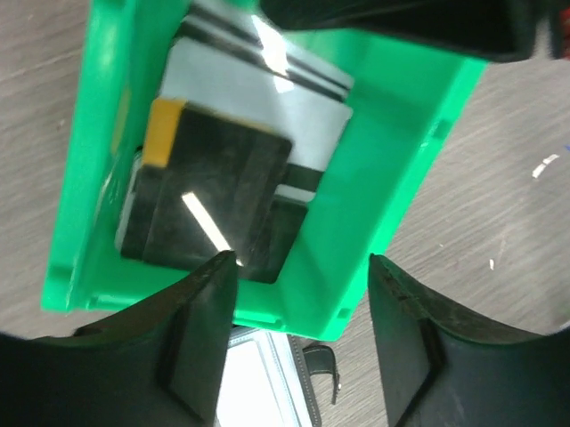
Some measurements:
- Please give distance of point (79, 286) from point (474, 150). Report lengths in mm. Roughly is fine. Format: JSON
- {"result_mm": 261}
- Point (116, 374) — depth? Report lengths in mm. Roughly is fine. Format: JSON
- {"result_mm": 58}
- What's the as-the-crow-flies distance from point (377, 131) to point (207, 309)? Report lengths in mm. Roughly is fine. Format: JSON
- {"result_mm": 109}
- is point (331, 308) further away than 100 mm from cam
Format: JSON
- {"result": true}
